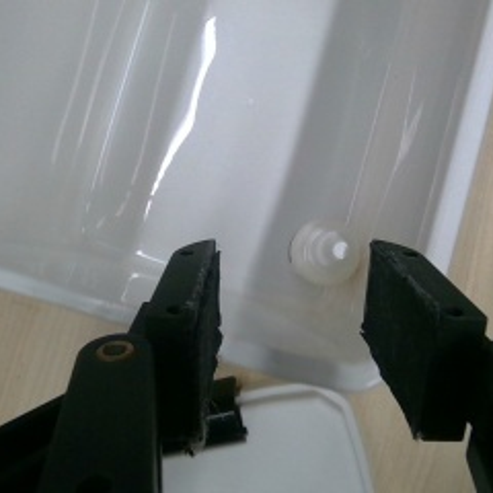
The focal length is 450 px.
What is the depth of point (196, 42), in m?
0.26
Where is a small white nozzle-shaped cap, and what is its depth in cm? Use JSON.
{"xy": [323, 251], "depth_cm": 23.7}
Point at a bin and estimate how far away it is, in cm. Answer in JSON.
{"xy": [479, 134], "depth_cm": 12.7}
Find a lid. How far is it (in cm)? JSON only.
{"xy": [282, 440], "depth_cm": 22.3}
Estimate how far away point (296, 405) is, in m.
0.22
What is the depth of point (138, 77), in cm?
26.4
